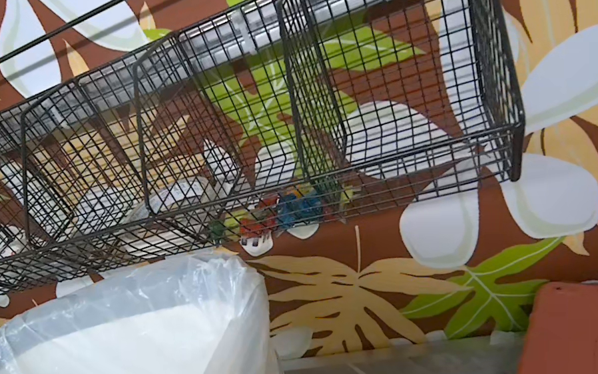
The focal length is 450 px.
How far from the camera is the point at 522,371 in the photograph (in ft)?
1.307

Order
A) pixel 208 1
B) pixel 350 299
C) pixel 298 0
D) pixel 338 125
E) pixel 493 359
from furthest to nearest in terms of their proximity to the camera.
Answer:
1. pixel 350 299
2. pixel 493 359
3. pixel 338 125
4. pixel 208 1
5. pixel 298 0

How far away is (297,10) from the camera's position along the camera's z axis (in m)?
0.358

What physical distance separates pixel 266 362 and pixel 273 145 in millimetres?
281

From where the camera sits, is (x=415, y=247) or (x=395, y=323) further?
(x=395, y=323)

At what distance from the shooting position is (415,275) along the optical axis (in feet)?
1.666

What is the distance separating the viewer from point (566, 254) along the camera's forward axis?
1.516ft

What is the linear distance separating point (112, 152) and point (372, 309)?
349 mm

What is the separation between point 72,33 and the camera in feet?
1.412

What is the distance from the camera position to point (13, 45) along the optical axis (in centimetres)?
44.6

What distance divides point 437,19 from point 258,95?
16.4 cm

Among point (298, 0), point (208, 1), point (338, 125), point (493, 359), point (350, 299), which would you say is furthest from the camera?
point (350, 299)

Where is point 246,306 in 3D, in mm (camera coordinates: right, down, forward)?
(-27, 59, 227)

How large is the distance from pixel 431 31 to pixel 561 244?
245mm

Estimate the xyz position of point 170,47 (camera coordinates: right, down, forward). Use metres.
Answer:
(-0.108, -0.106, 0.387)

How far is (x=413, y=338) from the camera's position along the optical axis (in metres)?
0.557

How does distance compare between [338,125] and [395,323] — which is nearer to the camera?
[338,125]

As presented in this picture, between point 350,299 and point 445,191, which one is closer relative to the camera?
point 445,191

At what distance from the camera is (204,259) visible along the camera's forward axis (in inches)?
10.80

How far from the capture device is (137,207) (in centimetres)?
52.1

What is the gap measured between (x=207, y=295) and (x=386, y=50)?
0.246m

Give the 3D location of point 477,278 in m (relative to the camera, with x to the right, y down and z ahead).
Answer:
(0.199, 0.098, 0.496)

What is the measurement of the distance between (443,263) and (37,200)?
484 millimetres
